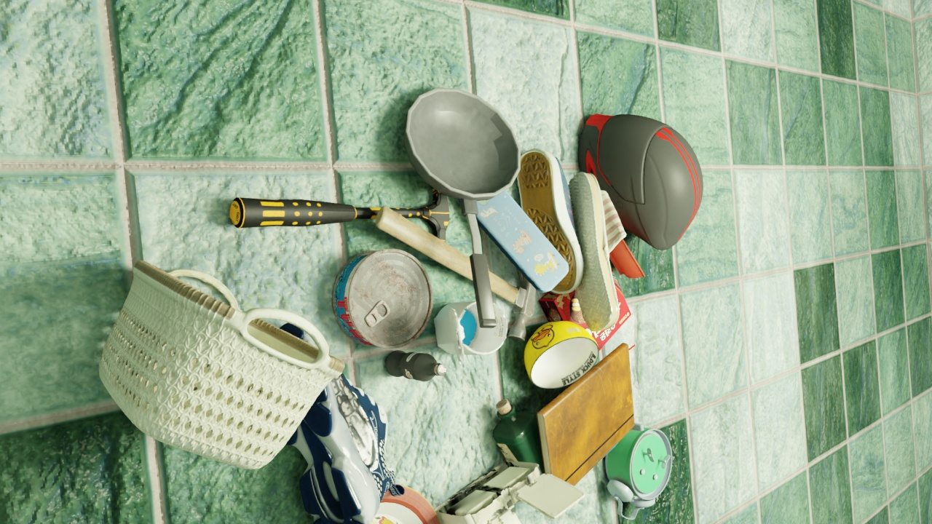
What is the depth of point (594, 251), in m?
1.046
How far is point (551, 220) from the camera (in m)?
1.039
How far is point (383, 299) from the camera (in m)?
0.861
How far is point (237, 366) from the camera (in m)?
0.581
